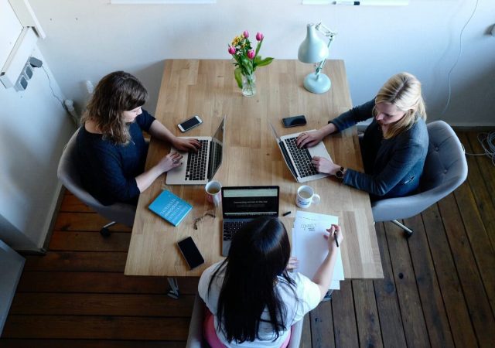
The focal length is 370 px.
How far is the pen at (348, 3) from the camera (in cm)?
208.0
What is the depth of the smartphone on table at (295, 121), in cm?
194.2
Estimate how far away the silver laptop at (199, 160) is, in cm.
178.7
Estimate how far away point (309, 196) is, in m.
1.646
